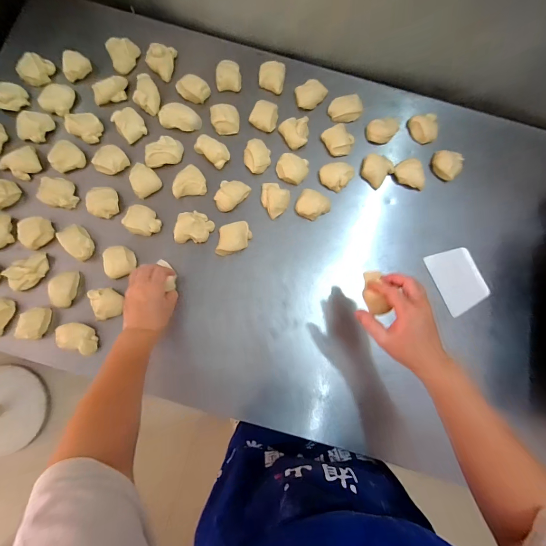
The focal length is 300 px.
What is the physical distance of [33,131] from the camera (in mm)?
622

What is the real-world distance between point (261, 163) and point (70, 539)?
60.6 centimetres

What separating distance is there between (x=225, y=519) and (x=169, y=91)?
830 millimetres

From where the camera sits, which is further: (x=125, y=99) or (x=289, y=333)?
(x=125, y=99)

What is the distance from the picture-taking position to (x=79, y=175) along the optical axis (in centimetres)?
63.6

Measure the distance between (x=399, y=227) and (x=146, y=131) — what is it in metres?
0.585

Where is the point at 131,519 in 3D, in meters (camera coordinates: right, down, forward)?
(-0.133, 0.231, 0.281)

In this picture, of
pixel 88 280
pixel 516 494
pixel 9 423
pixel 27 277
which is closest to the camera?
pixel 516 494

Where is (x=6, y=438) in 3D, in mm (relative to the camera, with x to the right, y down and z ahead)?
(-1125, 699, 1269)

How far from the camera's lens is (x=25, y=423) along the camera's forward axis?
1312 mm

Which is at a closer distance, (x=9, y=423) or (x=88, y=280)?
(x=88, y=280)

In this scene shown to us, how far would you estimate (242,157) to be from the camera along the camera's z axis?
64.6cm

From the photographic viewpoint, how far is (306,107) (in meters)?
0.668

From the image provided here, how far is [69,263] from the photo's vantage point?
0.612 meters

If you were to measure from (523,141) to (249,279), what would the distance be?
0.676m

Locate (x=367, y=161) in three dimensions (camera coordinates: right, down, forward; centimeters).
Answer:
(20.3, -24.0, 64.3)

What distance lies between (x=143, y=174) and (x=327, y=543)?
0.640 metres

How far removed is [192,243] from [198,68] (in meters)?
0.414

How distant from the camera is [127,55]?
2.153ft

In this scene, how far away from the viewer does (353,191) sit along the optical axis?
0.655 meters

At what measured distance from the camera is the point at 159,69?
660 mm

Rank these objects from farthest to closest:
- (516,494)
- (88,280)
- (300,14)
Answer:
(300,14) → (88,280) → (516,494)

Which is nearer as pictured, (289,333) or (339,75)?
(289,333)
